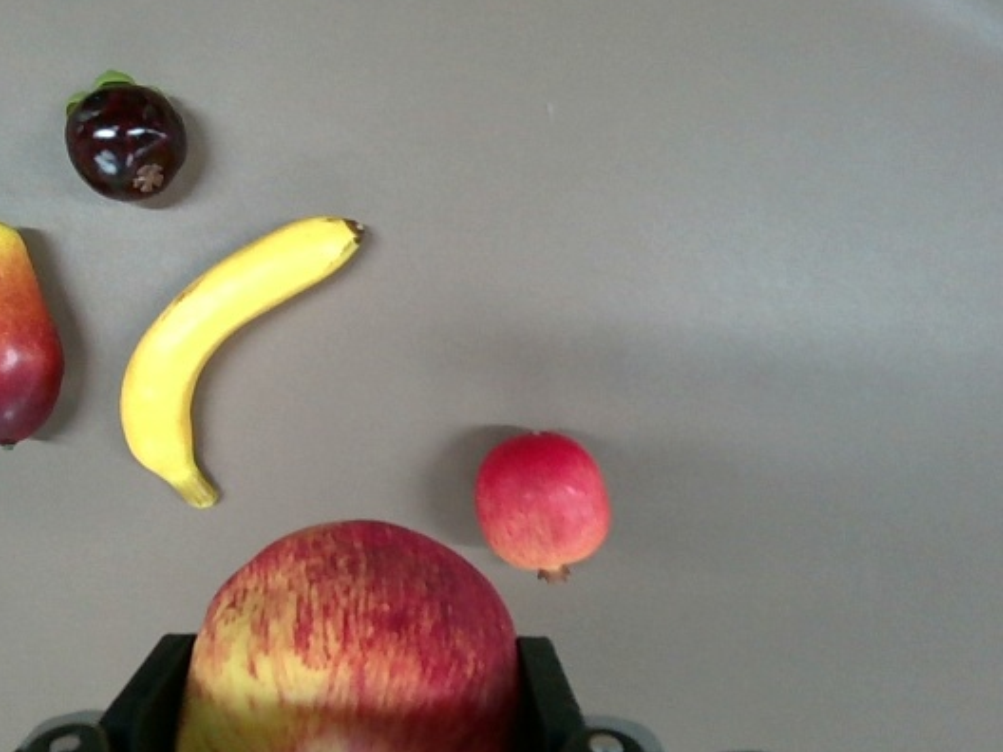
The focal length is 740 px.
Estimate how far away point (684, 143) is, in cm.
43.0
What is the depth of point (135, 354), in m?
0.406
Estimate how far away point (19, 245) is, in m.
0.401
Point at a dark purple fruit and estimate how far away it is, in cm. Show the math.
Location: (126, 139)
Opposite edges: (78, 170), (176, 111)
Size in pixels = sqrt((176 - 78)^2 + (170 - 111)^2) = 114 px
True size ≈ 5.9 cm
Depth = focal length * true size / size in pixels = 740 * 5.9 / 114 = 38.3 cm
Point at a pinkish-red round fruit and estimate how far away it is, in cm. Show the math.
Location: (542, 500)
Opposite edges: (524, 434), (559, 572)
Size in pixels = sqrt((559 - 524)^2 + (572 - 434)^2) = 142 px
True size ≈ 7.9 cm
Depth = focal length * true size / size in pixels = 740 * 7.9 / 142 = 41.2 cm
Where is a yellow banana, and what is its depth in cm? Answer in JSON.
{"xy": [215, 338], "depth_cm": 40.7}
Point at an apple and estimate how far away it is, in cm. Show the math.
Location: (348, 678)
Opposite edges: (187, 690), (517, 690)
Size in pixels = 517 - 187 = 330 px
True size ≈ 6.1 cm
Depth = focal length * true size / size in pixels = 740 * 6.1 / 330 = 13.7 cm
